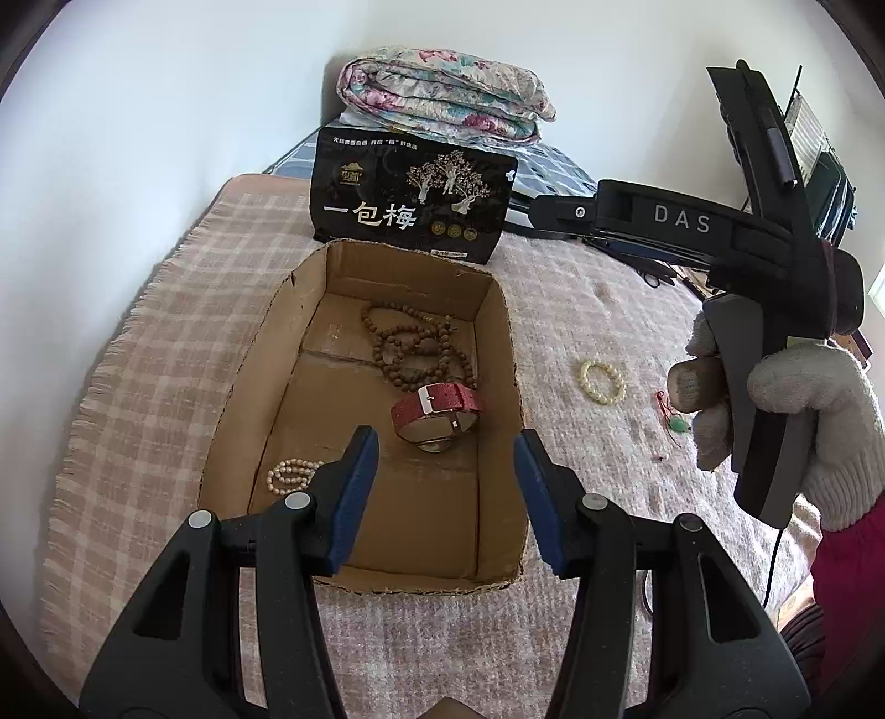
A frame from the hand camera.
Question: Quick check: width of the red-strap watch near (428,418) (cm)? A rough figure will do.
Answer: Maybe 6 centimetres.

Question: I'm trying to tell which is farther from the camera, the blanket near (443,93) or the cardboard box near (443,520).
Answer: The blanket.

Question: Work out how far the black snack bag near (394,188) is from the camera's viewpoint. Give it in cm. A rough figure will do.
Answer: The black snack bag near (394,188) sits about 36 centimetres away.

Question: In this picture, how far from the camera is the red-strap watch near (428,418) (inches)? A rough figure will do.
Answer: I'd estimate 8 inches.

